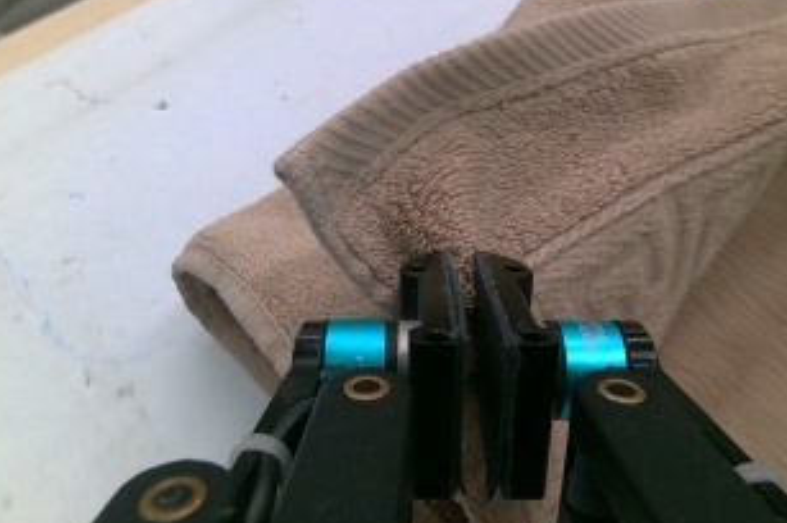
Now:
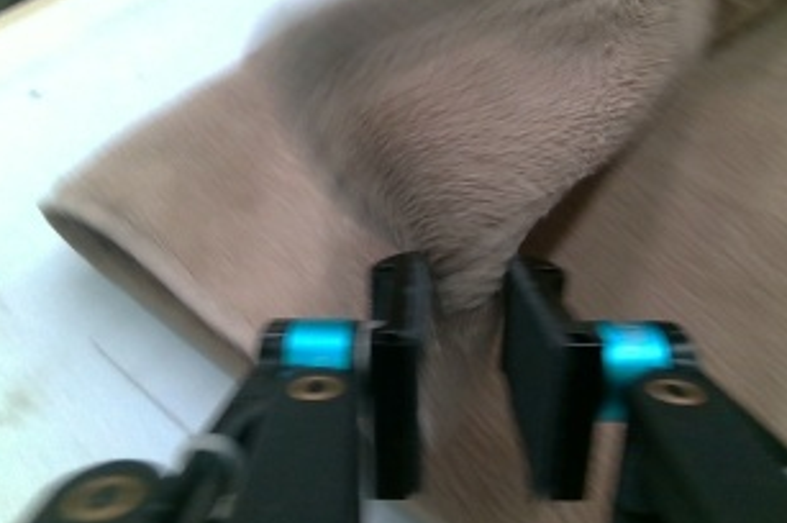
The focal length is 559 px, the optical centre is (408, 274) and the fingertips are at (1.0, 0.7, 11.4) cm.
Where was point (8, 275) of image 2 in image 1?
[140, 358]
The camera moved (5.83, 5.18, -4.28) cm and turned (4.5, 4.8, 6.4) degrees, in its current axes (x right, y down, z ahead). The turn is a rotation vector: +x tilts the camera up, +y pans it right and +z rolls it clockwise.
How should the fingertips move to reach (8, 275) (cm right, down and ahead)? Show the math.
Same point in image 1: (140, 358)
Lens distortion: small
With the camera's turn undone = (140, 358) rotated by (-4.5, -4.8, -6.4) degrees = (89, 443)
Disparity in y = 443 − 275 = 168 px
Pixels from centre = 443 − 274 = 169 px
Depth = (focal length × move down − pixels from centre × move ahead) ÷ disparity = (559 × 5.18 − 169 × (-4.28)) ÷ 168 = (2895.62 − (-723.32)) ÷ 168 = 3618.94 ÷ 168 = 21.5 cm
Right of the camera = (x − centre x) × depth ÷ focal length = (8 − 408) × 21.5 ÷ 559 = -15.4 cm
Down from the camera = (y − centre y) × depth ÷ focal length = (275 − 274) × 21.5 ÷ 559 = 0.0 cm
From the fingertips = (right, down, depth) − fingertips = (-15.4, 0.0, 21.5) − (1.0, 0.7, 11.4) = (-16.4, -0.7, 10.1) cm
Is that point where the fingertips would close? no
